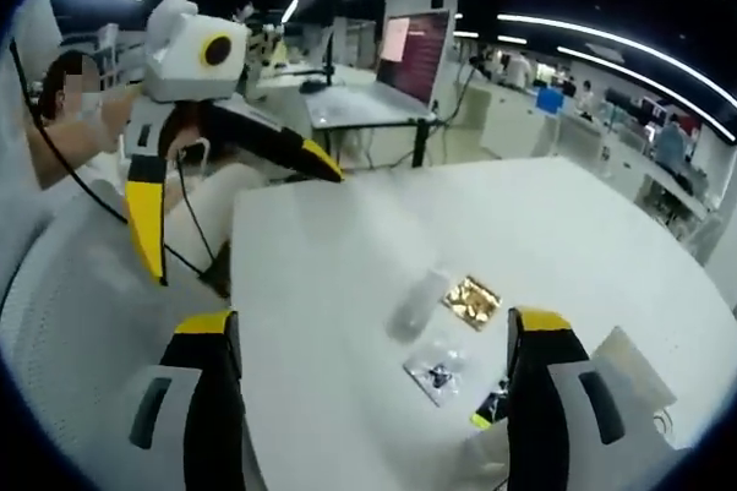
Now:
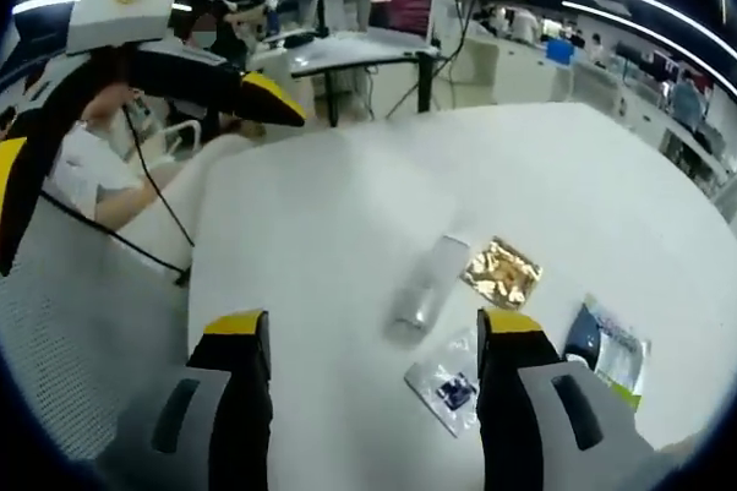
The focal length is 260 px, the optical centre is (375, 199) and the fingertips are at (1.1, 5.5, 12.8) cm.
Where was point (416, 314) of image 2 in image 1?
[412, 322]
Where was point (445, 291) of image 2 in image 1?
[430, 309]
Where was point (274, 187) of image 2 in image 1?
[297, 224]
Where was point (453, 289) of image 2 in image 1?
[435, 309]
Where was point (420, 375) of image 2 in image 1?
[414, 364]
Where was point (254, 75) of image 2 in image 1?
[307, 142]
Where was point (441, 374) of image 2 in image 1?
[428, 364]
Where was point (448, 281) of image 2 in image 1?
[432, 302]
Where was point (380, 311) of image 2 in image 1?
[383, 318]
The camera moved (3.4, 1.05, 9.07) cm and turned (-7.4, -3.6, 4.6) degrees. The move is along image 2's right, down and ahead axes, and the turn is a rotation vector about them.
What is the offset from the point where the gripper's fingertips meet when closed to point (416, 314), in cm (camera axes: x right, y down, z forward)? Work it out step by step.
Match in image 1: (412, 322)
Lens distortion: too large to triangulate
Depth ≈ 16.3 cm
Right of the camera ≈ 2.8 cm
Down from the camera ≈ 7.8 cm
Offset = (right, down, depth) − fingertips = (2.8, 7.8, 16.3) − (1.1, 5.5, 12.8) = (1.7, 2.3, 3.5) cm
Is that point where the fingertips would close? no
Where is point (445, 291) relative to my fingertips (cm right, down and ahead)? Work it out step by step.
Match in image 1: (430, 309)
Lens distortion: too large to triangulate
Depth ≈ 17.5 cm
Right of the camera ≈ 5.1 cm
Down from the camera ≈ 6.6 cm
Offset = (right, down, depth) − fingertips = (5.1, 6.6, 17.5) − (1.1, 5.5, 12.8) = (4.0, 1.1, 4.7) cm
Is that point where the fingertips would close? no
